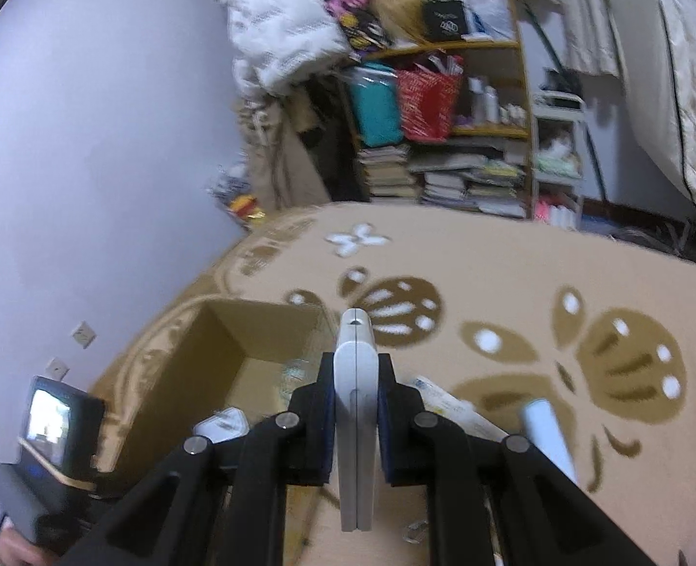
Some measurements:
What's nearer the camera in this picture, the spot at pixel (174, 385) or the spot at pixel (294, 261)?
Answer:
the spot at pixel (174, 385)
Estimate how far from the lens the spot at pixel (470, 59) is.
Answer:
82.9cm
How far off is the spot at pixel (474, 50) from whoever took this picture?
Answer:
80.4cm
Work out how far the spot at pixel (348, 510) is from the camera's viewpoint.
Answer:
10.1cm
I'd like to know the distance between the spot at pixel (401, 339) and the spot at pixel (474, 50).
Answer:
113.3cm
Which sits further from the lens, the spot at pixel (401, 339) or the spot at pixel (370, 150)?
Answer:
the spot at pixel (370, 150)
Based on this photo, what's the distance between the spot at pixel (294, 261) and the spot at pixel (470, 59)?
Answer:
103.2cm
